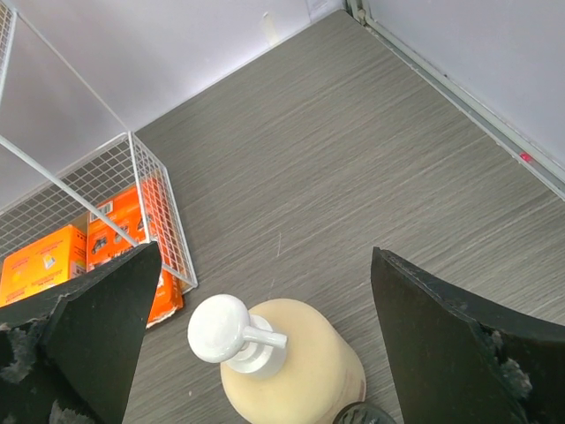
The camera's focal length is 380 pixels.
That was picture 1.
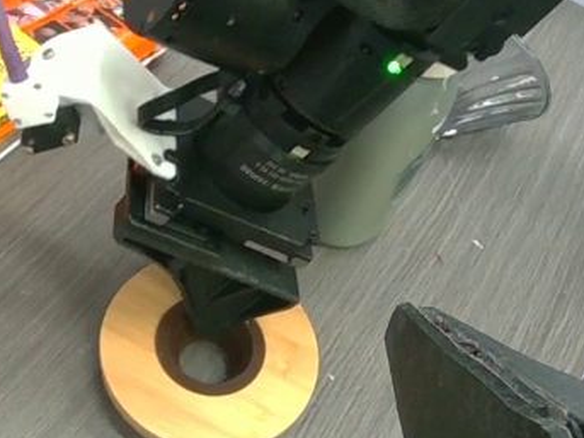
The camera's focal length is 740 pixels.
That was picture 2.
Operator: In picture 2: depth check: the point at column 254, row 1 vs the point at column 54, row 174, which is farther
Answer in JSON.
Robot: {"value": "point at column 54, row 174"}
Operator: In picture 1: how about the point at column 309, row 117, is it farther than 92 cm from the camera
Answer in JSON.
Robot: {"value": false}
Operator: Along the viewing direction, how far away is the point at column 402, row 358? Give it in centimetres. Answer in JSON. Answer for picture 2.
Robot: {"value_cm": 14.3}
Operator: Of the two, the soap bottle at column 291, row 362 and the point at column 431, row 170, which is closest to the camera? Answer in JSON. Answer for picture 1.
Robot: {"value": "soap bottle at column 291, row 362"}
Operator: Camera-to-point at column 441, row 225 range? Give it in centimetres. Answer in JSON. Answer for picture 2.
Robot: {"value_cm": 53.6}
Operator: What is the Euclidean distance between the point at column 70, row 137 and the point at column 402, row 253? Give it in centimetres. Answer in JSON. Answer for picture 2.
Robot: {"value_cm": 27.2}
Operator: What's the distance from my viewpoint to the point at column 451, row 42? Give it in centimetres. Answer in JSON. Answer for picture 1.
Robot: {"value_cm": 41.8}
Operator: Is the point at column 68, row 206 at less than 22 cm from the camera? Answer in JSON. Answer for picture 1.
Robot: {"value": false}
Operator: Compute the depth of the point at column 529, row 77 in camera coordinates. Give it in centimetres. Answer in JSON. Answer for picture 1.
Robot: {"value_cm": 34.2}
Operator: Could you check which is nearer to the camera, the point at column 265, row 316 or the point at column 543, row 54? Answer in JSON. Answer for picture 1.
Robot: {"value": "point at column 265, row 316"}
